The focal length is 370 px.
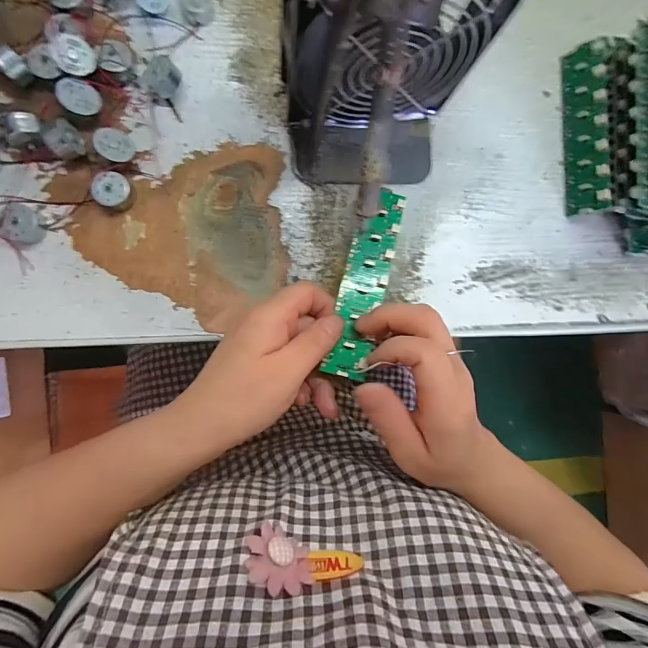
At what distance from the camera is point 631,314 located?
0.316 m

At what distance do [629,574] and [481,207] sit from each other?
302 millimetres

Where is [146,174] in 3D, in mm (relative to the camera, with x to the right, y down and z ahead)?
(-127, -108, 265)

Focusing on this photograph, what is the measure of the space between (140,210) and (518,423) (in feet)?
3.501

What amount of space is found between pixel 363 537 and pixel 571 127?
35.2 cm

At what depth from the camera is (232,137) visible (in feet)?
0.903

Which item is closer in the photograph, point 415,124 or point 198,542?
point 198,542

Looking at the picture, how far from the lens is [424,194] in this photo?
11.50 inches

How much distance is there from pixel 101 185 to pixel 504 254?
0.997 ft

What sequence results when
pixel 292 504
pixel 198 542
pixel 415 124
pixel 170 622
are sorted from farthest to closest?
pixel 415 124
pixel 292 504
pixel 198 542
pixel 170 622

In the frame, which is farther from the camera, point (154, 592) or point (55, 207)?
point (55, 207)

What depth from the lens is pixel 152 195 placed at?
26.7cm

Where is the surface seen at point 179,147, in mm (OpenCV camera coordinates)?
(-105, -128, 268)

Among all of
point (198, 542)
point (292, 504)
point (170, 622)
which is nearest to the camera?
point (170, 622)

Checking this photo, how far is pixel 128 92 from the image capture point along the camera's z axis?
26.3 cm

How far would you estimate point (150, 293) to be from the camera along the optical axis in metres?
0.263

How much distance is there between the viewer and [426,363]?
204mm

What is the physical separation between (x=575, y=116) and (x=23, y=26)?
1.394ft

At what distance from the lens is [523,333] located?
0.992 ft

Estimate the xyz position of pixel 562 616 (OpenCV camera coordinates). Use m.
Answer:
(0.118, 0.145, 0.186)

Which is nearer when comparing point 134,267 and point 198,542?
point 198,542

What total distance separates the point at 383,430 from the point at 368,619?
8.8cm

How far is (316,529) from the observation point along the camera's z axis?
22.4 centimetres
